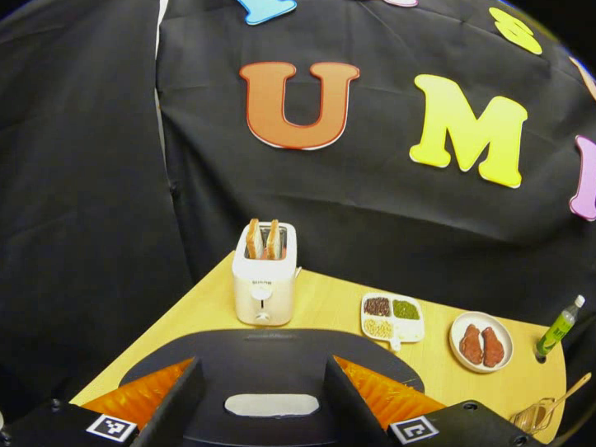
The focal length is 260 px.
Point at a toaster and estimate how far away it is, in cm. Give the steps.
Location: (265, 275)
Endpoints: (233, 275), (296, 273)
Apparent size = √((296 - 233)² + (275 - 273)²) = 63 px
Real size ≈ 11.2 cm
Distance from the camera = focal length · real size / apparent size = 260 · 11.2 / 63 = 46.2 cm
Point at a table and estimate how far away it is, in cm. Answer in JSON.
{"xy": [325, 309], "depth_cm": 57.3}
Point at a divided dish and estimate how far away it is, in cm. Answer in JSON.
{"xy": [391, 317], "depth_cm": 52.6}
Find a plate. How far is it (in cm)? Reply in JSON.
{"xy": [481, 342], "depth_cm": 43.3}
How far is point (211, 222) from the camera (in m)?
0.865
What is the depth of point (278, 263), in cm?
47.5
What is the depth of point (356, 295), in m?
0.613
